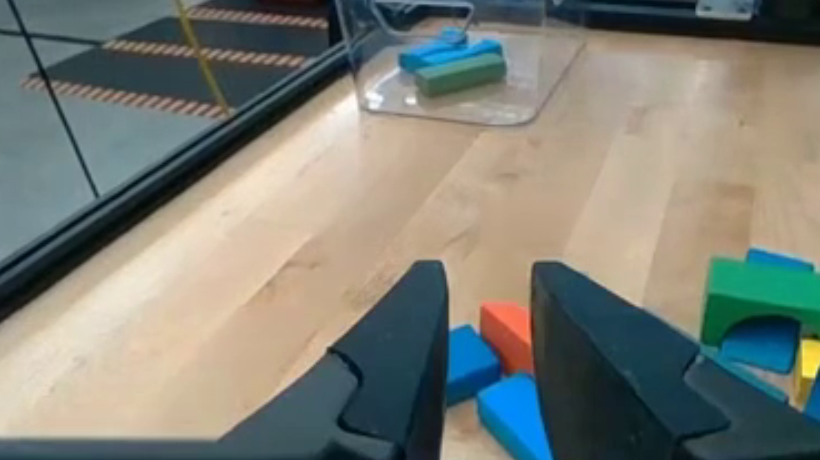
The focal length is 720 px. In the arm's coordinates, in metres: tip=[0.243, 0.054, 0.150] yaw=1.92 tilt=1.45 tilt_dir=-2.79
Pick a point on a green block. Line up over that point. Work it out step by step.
Green block: at (754, 292)
Going straight down, the gripper lands: below the picture
Error right in the picture ~ 0.129 m
Error up in the picture ~ 0.167 m
Picture right, in the arm's axes = (cos(yaw), sin(yaw)) = (cos(1.92), sin(1.92)) = (-0.342, 0.940)
Picture up, in the arm's axes = (-sin(yaw), cos(yaw)) = (-0.940, -0.342)
Move = error right * picture right + error up * picture up = 0.129 * (-0.342, 0.940) + 0.167 * (-0.940, -0.342) = (-0.201, 0.064) m
New position = tip + move = (0.243, 0.054) + (-0.201, 0.064) = (0.042, 0.118) m
Distance to move = sqrt((-0.201)**2 + 0.064**2) = 0.211 m
Lined up before the move (within 0.02 m)? 0.211 >= 0.02, so no
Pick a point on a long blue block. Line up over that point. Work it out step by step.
Long blue block: at (472, 365)
Going straight down, the gripper lands: below the picture
Error right in the picture ~ 0.005 m
Error up in the picture ~ 0.147 m
Picture right, in the arm's axes = (cos(yaw), sin(yaw)) = (cos(1.92), sin(1.92)) = (-0.342, 0.940)
Picture up, in the arm's axes = (-sin(yaw), cos(yaw)) = (-0.940, -0.342)
Move = error right * picture right + error up * picture up = 0.005 * (-0.342, 0.940) + 0.147 * (-0.940, -0.342) = (-0.140, -0.046) m
New position = tip + move = (0.243, 0.054) + (-0.140, -0.046) = (0.103, 0.008) m
Distance to move = sqrt((-0.140)**2 + (-0.046)**2) = 0.147 m
Lined up before the move (within 0.02 m)? 0.147 >= 0.02, so no
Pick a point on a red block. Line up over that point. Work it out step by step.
Red block: at (503, 314)
Going straight down, the gripper lands: below the picture
Error right in the picture ~ 0.020 m
Error up in the picture ~ 0.162 m
Picture right, in the arm's axes = (cos(yaw), sin(yaw)) = (cos(1.92), sin(1.92)) = (-0.342, 0.940)
Picture up, in the arm's axes = (-sin(yaw), cos(yaw)) = (-0.940, -0.342)
Move = error right * picture right + error up * picture up = 0.020 * (-0.342, 0.940) + 0.162 * (-0.940, -0.342) = (-0.159, -0.037) m
New position = tip + move = (0.243, 0.054) + (-0.159, -0.037) = (0.084, 0.017) m
Distance to move = sqrt((-0.159)**2 + (-0.037)**2) = 0.163 m
Lined up before the move (within 0.02 m)? 0.163 >= 0.02, so no
